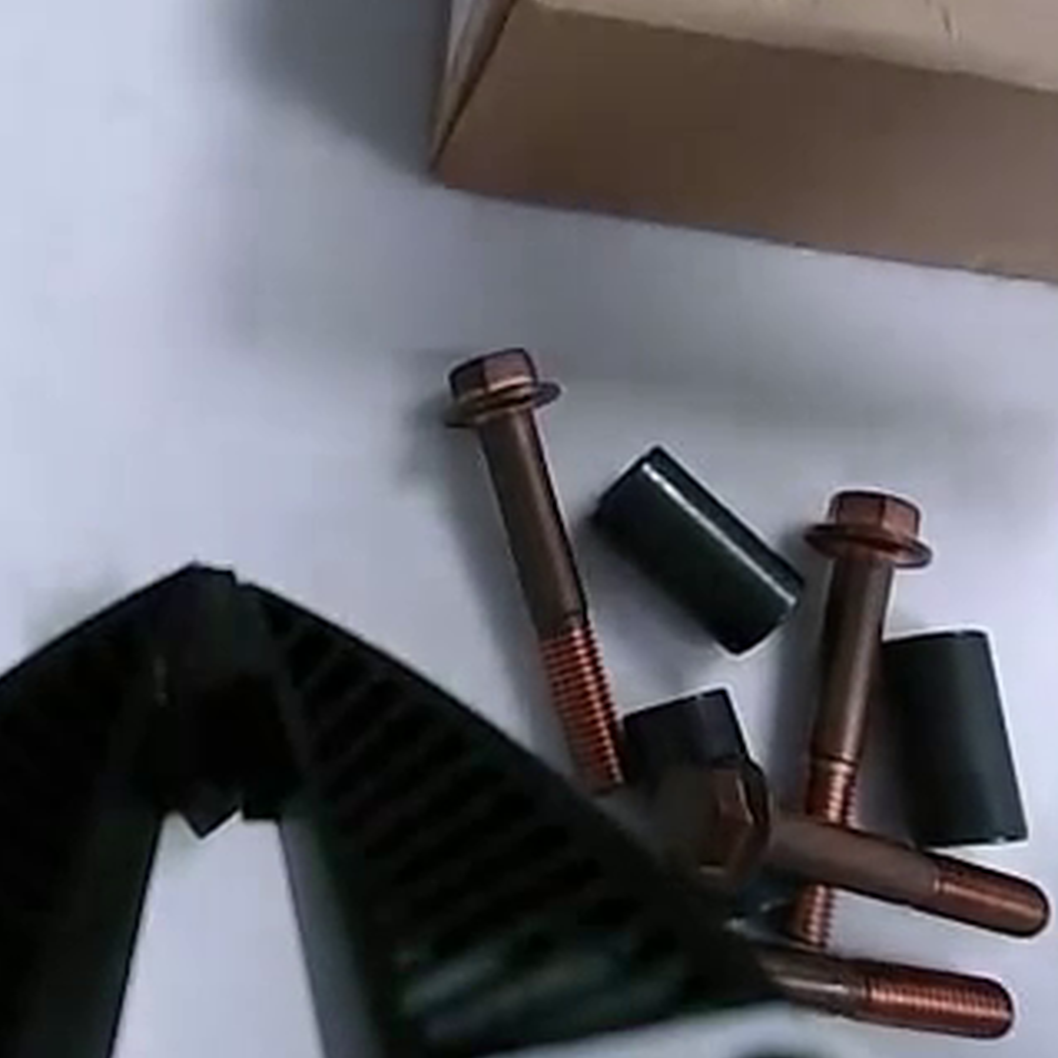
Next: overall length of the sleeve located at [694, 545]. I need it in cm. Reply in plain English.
From one end to the other, the sleeve located at [694, 545] is roughly 3.5 centimeters.
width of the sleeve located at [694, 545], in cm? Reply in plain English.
Measured across, the sleeve located at [694, 545] comes to 1.8 centimeters.
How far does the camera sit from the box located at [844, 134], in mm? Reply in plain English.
The estimated depth of the box located at [844, 134] from the camera is 239 millimeters.
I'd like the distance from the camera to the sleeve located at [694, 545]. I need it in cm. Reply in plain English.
From the viewpoint of this photo, the sleeve located at [694, 545] is 24.8 centimeters away.
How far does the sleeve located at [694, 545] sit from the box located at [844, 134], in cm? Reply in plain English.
The distance of the box located at [844, 134] from the sleeve located at [694, 545] is about 7.0 centimeters.
